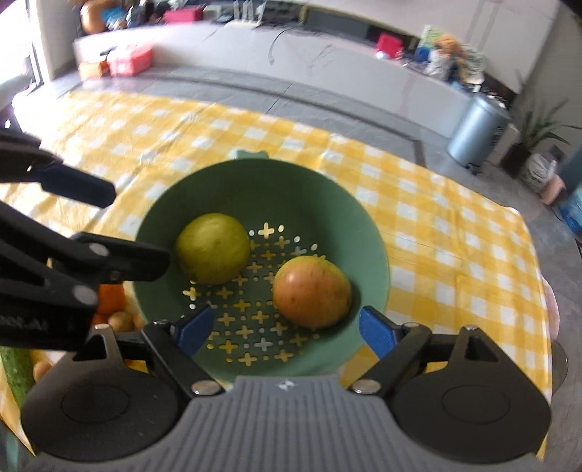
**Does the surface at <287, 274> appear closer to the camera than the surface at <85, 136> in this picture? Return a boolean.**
True

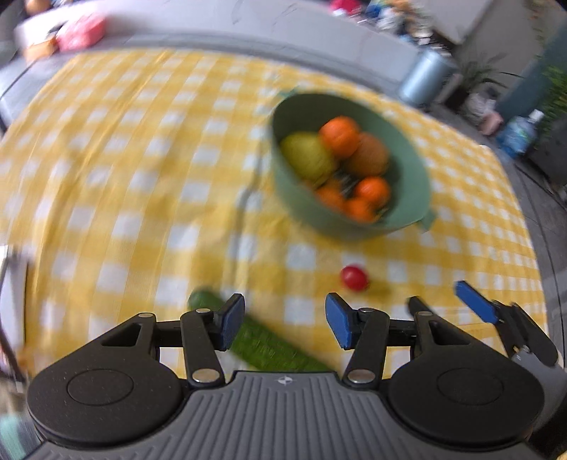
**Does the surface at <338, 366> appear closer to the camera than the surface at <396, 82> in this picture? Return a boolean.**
True

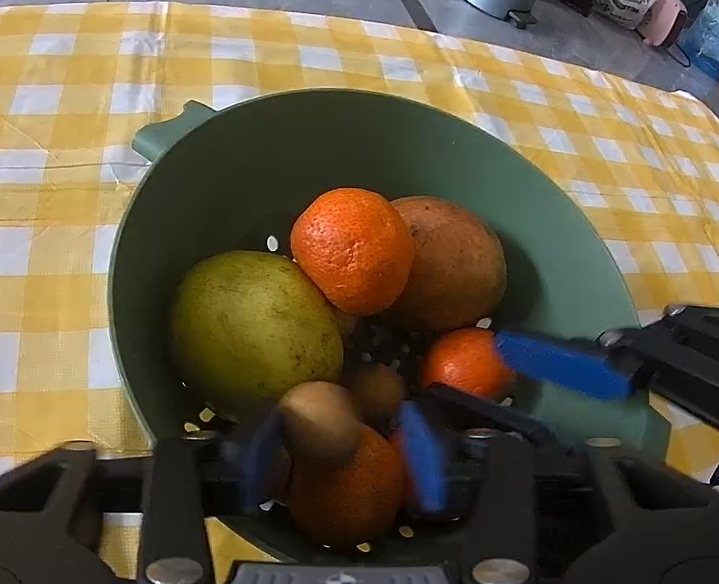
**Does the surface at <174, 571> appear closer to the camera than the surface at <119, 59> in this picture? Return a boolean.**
True

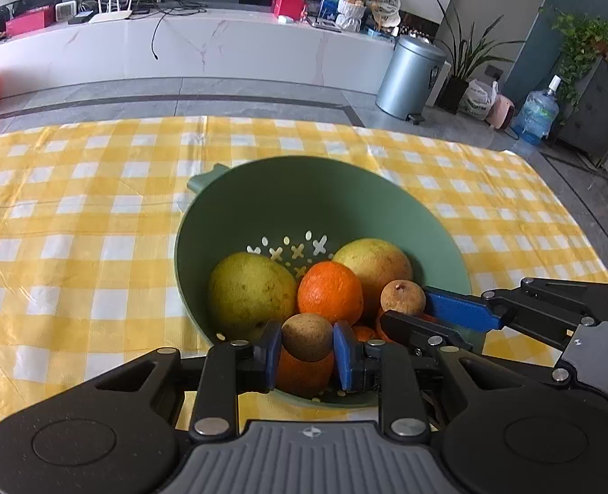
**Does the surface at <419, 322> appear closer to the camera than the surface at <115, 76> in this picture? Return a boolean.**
True

